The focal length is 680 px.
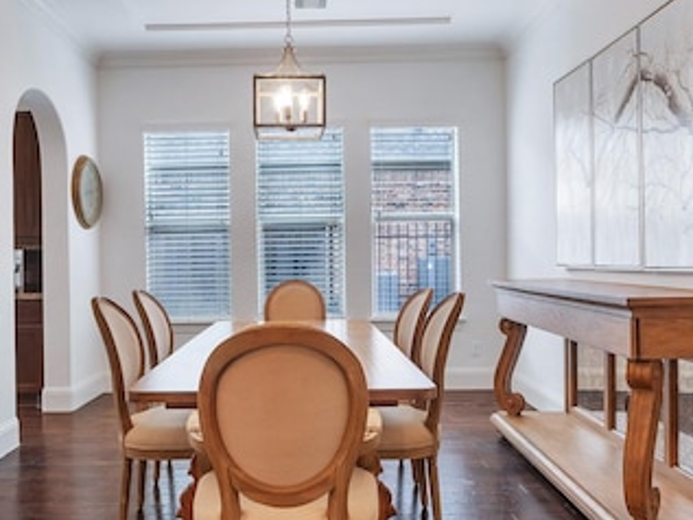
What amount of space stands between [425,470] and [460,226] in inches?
119

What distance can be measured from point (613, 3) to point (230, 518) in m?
3.34

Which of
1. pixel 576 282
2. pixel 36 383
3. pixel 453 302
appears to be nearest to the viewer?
pixel 453 302

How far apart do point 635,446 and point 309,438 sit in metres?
1.36

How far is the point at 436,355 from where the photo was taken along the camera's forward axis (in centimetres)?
274

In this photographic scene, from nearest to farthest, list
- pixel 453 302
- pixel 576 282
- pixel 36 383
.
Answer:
pixel 453 302
pixel 576 282
pixel 36 383

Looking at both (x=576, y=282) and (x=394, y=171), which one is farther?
(x=394, y=171)

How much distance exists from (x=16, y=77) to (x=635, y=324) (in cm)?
364

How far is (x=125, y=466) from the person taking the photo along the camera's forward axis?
8.67 ft

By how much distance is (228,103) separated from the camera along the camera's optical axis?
561cm

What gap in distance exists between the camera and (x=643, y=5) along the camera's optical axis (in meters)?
3.43

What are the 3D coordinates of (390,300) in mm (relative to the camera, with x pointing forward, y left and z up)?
(5752, -345, -335)

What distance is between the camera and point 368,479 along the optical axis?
6.83 feet

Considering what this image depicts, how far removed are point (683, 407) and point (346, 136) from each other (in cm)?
340

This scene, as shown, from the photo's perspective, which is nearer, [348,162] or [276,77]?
[276,77]

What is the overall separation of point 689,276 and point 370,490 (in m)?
1.79

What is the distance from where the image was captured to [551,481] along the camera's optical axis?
128 inches

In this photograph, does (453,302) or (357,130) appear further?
(357,130)

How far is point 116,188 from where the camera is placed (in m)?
5.59

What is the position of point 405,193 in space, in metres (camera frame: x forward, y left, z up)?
(5.77, -0.47, 0.56)

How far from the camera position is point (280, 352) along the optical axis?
1643mm

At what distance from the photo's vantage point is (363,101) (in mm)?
5669

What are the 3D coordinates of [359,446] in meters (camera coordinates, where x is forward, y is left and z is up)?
(1.72, -0.03, -0.47)
